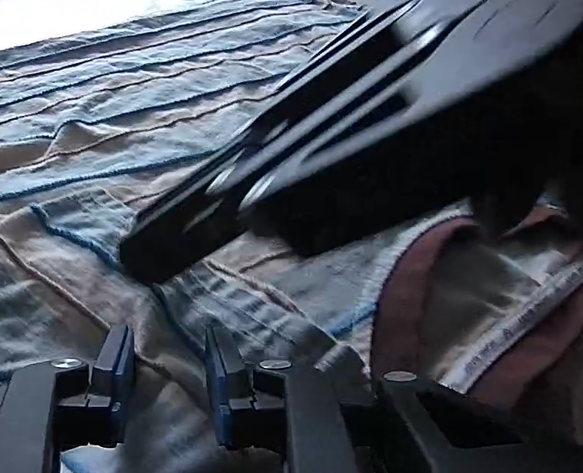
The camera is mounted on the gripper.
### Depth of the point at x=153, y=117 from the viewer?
32.5 cm

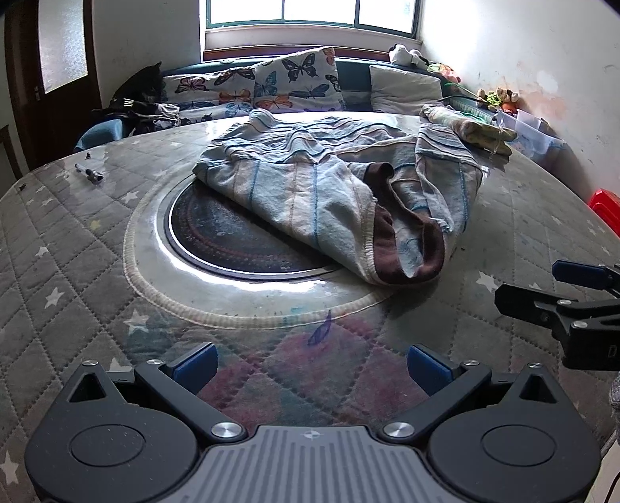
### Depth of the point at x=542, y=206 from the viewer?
35.3 cm

